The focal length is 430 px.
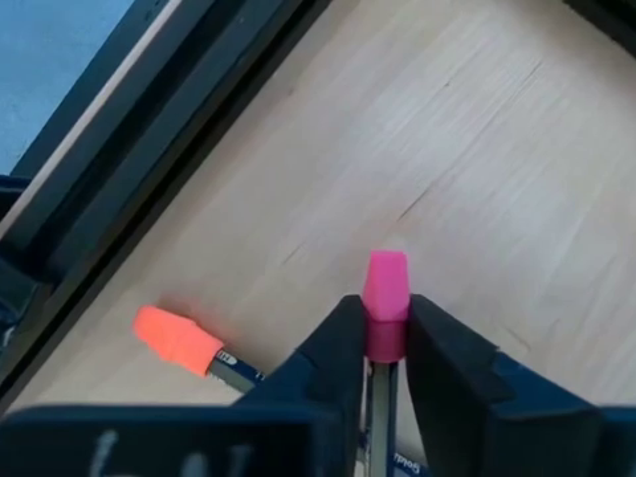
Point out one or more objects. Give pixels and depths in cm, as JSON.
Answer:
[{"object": "orange eraser", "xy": [175, 337], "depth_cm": 12.1}, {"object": "pink eraser", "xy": [386, 318], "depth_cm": 9.6}]

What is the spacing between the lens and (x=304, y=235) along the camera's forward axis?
0.119 meters

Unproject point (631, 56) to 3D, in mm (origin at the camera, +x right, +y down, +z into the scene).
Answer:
(79, -46, 102)

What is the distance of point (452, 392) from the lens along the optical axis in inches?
2.82

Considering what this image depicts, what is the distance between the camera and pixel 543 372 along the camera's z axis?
0.357 feet

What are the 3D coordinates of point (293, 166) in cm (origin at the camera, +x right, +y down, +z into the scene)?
(-0.6, -2.0, 11.9)

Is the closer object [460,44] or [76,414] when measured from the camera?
[76,414]

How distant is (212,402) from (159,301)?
33 millimetres

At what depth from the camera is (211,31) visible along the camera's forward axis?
0.343 ft

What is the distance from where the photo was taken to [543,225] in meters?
0.107

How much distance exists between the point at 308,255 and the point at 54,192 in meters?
0.065

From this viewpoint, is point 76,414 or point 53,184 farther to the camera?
point 53,184

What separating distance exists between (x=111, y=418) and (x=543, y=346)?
106mm

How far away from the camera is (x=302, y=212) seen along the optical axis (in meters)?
0.119

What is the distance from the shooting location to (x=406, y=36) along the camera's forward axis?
0.112m

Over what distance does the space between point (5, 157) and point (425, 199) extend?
1.319 metres

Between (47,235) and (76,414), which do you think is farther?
(47,235)

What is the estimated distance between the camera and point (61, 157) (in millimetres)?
111
